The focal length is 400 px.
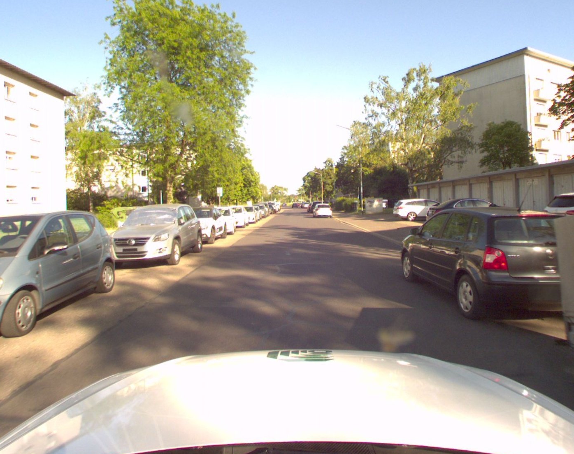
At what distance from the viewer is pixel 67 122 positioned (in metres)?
46.8

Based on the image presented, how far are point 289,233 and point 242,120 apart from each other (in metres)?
22.2

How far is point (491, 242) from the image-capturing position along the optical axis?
4938 mm

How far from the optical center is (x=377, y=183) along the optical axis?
6293cm

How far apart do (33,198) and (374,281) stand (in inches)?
1463

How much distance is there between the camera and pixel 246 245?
15.0m

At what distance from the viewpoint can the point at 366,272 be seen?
28.1 feet

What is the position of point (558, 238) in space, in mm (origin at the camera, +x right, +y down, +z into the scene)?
(2450, 101, 3582)

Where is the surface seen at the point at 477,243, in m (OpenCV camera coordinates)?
(2.40, 0.20, 5.02)

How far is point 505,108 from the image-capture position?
4182 cm

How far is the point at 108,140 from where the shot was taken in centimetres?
3780

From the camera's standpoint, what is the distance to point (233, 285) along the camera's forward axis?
756 centimetres

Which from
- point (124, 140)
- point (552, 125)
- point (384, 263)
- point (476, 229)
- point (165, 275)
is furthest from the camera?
point (552, 125)

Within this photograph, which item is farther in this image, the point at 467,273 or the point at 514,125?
the point at 514,125

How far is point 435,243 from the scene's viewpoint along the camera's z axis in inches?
251

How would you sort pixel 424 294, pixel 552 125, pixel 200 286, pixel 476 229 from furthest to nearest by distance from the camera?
pixel 552 125, pixel 200 286, pixel 424 294, pixel 476 229

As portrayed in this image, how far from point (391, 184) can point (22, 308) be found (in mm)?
57161

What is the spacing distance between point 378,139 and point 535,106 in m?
16.7

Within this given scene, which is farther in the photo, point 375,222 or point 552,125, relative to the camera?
point 552,125

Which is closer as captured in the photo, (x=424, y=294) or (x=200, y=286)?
(x=424, y=294)

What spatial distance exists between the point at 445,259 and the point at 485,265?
1.25m

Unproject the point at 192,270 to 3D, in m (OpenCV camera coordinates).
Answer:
(-2.23, 0.99, 9.58)

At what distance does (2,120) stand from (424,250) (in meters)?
36.2
